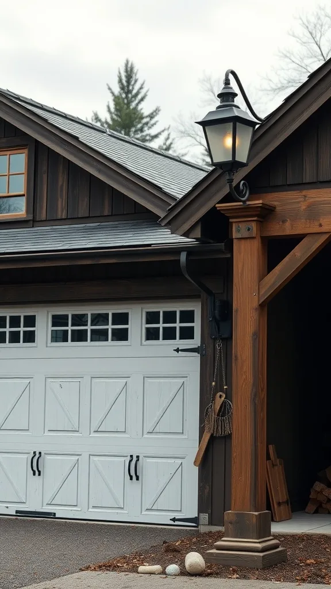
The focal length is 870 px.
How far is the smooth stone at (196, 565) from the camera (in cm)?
696.9
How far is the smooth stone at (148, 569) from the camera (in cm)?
709.0
